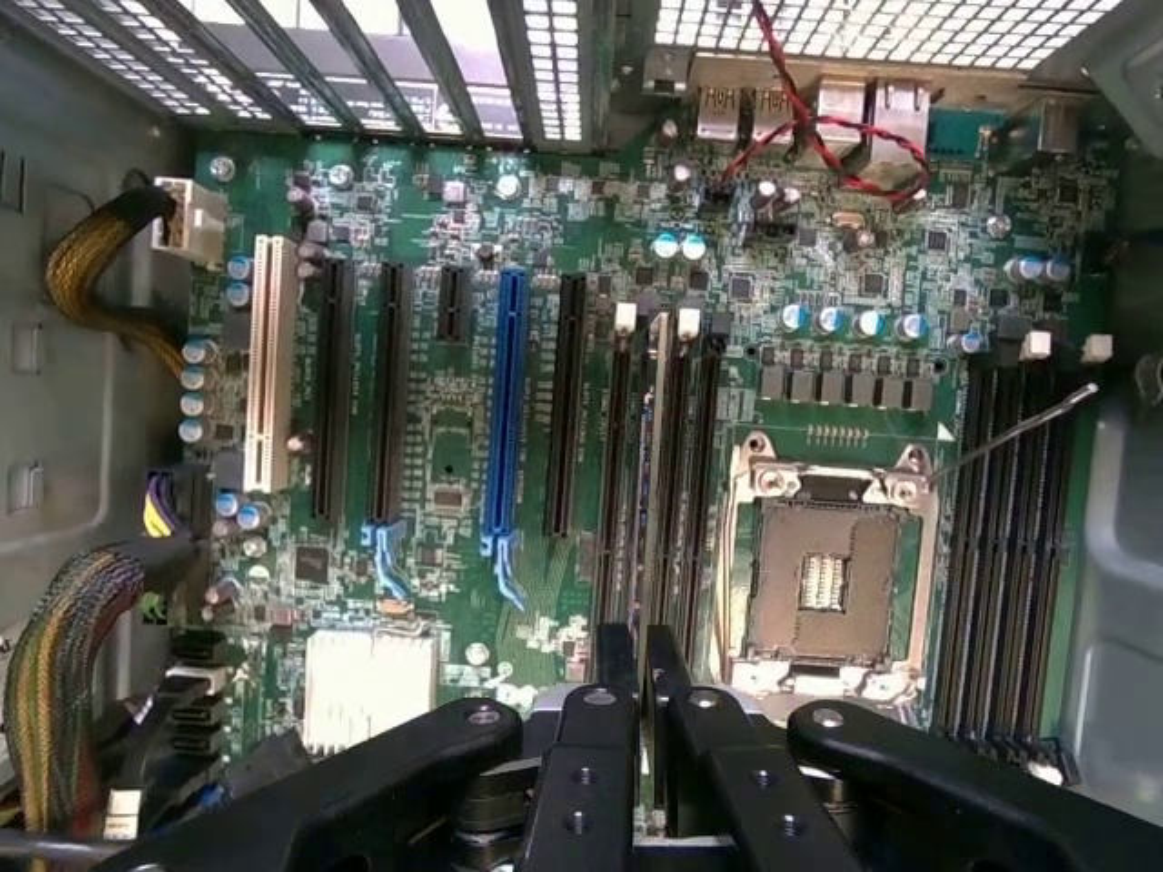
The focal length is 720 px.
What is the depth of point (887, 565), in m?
0.252
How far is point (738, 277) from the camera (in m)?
0.249
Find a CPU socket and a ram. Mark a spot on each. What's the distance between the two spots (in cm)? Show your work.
CPU socket: at (824, 584), depth ≈ 25.3 cm
Ram: at (655, 471), depth ≈ 24.9 cm
Offset across the image ≈ 7.3 cm
Depth offset = 25.3 - 24.9 = 0.4 cm
Straight-line distance = √(offset across the image² + depth offset²) = √(7.3² + 0.4²) = 7.3 cm
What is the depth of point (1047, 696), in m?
0.255
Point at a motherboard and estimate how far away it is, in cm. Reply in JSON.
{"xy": [455, 273], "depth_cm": 24.2}
